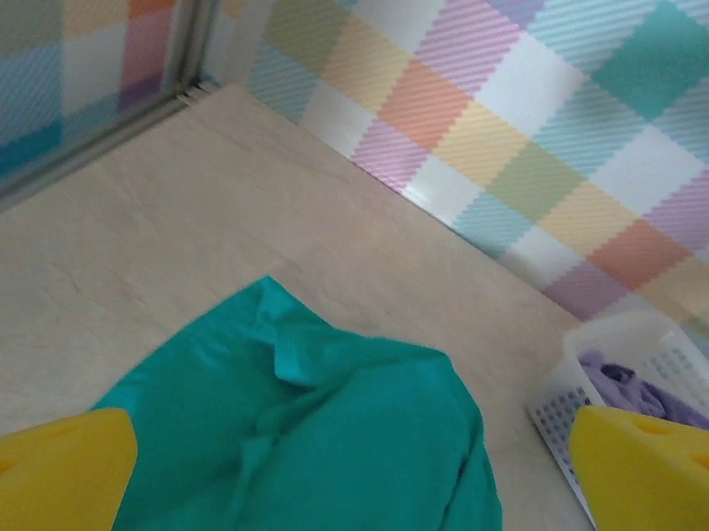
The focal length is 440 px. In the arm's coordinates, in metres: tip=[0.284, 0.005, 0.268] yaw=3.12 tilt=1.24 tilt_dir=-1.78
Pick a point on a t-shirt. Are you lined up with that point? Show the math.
T-shirt: pixel (334, 444)
Going straight down, the gripper lands: below the picture
Offset right in the picture ≈ 0.088 m
Offset up in the picture ≈ 0.074 m
Picture right, in the arm's axes = (cos(yaw), sin(yaw)) = (cos(3.12), sin(3.12)) = (-1.000, 0.022)
Picture up, in the arm's axes = (-sin(yaw), cos(yaw)) = (-0.022, -1.000)
Move = offset right × picture right + offset up × picture up = 0.088 × (-1.000, 0.022) + 0.074 × (-0.022, -1.000) = (-0.090, -0.072) m
Goal = tip + move = (0.284, 0.005) + (-0.090, -0.072) = (0.194, -0.067) m
Length of the move = √((-0.090)² + (-0.072)²) = 0.115 m
Lined up (within 0.02 m)? 0.115 ≥ 0.02, so no
